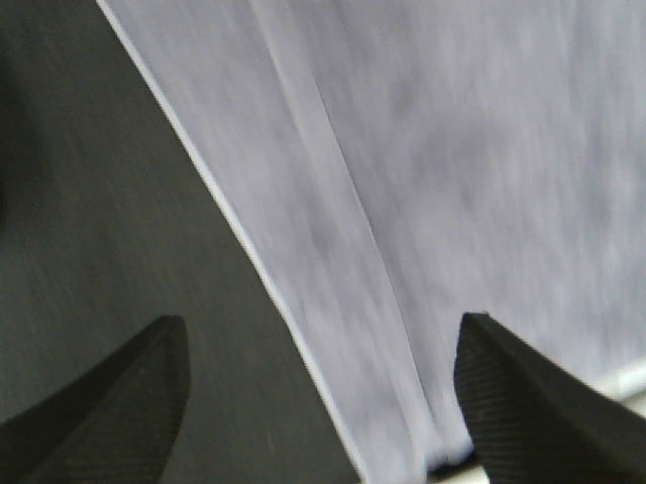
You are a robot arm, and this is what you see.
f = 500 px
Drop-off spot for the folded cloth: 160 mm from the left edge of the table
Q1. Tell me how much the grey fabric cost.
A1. Can't tell from the photo.

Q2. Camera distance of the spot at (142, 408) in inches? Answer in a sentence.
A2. The spot at (142, 408) appears at a camera distance of 3.6 in.

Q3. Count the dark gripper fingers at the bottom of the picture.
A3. Two.

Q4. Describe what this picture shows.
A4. A blurry close-up shows a light grey piece of fabric with a pale edge lying on a dark surface, with two dark gripper fingers at the bottom.

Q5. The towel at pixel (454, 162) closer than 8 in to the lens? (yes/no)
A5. No

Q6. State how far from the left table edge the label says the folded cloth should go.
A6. The label says it should go 160 mm from the left edge of the table.

